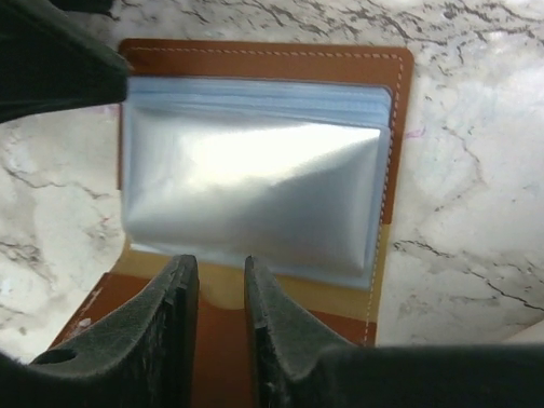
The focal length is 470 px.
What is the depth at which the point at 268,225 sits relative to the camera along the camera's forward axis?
0.553ft

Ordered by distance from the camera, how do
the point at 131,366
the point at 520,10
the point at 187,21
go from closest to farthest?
the point at 131,366 < the point at 520,10 < the point at 187,21

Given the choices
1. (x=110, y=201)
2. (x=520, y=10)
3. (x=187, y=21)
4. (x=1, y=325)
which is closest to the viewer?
(x=520, y=10)

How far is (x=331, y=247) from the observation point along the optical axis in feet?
0.548

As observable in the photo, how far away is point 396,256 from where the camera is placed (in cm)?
17.2

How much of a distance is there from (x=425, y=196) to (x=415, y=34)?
0.176 feet

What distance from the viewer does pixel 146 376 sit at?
0.235 ft

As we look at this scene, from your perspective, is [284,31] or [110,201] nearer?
[284,31]

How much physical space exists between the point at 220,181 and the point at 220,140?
0.015m

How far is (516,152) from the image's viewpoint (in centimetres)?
15.5

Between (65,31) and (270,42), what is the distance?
0.230 feet

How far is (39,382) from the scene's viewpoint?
40 mm

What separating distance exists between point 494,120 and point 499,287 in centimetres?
5.7

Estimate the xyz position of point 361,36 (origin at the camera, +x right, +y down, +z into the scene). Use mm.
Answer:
(29, -55, 156)

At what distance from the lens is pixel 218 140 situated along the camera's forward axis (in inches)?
6.66

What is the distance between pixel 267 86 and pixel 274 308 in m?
0.091

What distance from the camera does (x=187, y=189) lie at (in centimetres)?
17.3

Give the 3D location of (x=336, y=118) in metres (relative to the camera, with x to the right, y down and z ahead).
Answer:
(0.021, -0.029, 0.161)

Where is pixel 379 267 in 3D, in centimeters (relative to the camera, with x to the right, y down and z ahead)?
(3.8, 2.3, 17.3)

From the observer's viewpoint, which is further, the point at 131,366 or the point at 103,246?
the point at 103,246

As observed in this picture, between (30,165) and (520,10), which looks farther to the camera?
(30,165)

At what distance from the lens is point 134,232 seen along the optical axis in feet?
0.602

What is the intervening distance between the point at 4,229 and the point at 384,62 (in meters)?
0.182
